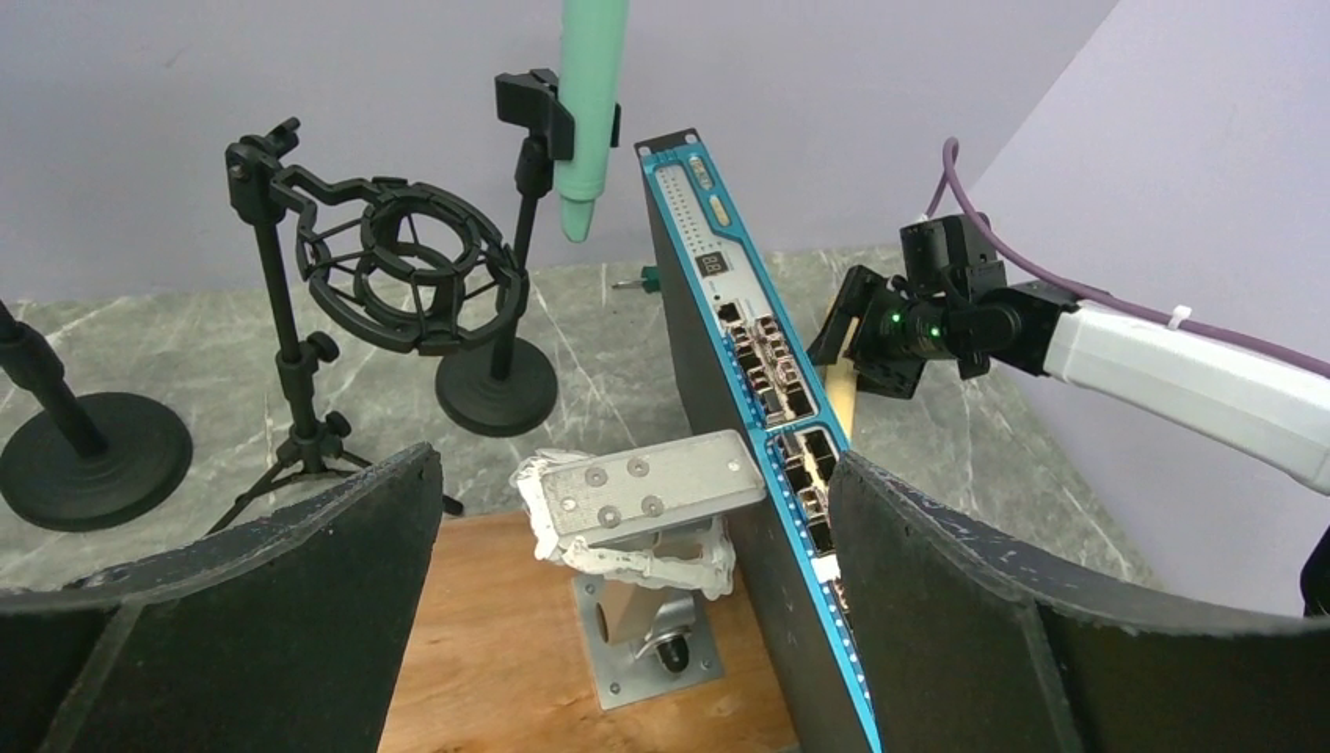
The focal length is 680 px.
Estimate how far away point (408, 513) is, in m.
0.127
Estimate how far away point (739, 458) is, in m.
0.320
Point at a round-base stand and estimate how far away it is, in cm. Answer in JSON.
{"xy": [491, 407], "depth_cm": 59.9}
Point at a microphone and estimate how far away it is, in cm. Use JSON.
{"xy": [598, 38], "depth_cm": 34.6}
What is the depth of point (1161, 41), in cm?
69.3
